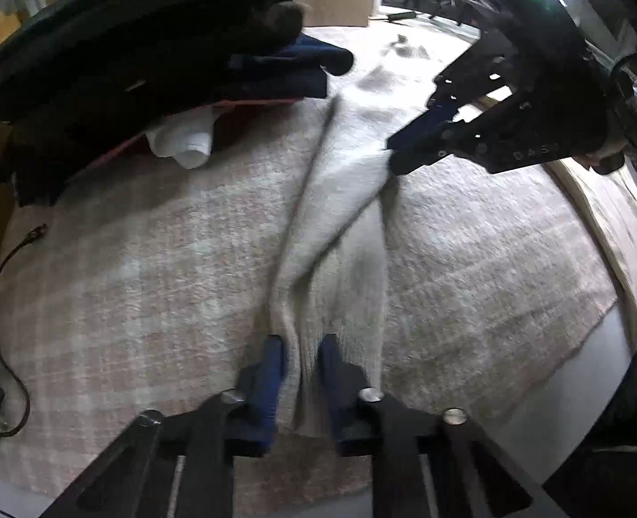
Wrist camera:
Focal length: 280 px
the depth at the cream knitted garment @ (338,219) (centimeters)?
Looks like 16.2 cm.

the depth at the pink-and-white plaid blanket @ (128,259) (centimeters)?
Looks like 15.7 cm.

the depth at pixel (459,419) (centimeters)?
Looks like 6.6 cm.

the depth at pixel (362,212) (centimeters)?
Looks like 17.0 cm.

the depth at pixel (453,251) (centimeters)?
Looks like 16.6 cm.

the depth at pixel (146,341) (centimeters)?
Looks like 13.4 cm.

